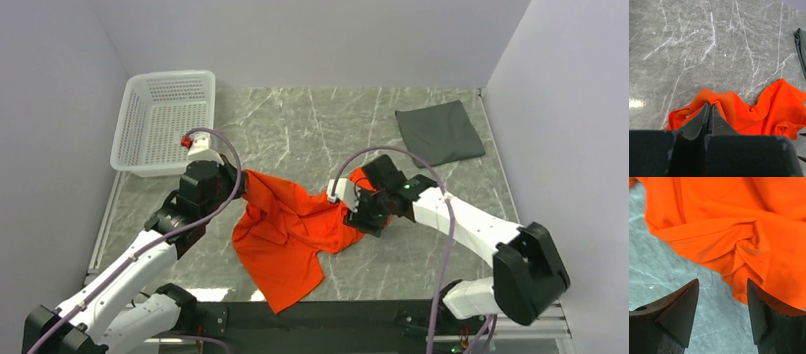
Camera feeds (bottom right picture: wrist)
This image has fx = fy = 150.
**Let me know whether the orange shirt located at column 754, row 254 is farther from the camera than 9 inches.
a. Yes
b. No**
b.

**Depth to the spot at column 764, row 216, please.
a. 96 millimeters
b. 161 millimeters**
b.

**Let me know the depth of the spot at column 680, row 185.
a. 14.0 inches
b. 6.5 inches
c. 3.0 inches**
b.

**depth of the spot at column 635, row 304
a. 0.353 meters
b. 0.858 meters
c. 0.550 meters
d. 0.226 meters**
d.

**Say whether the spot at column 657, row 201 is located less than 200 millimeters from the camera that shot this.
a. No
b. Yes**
b.

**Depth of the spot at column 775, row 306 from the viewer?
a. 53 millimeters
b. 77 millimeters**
b.

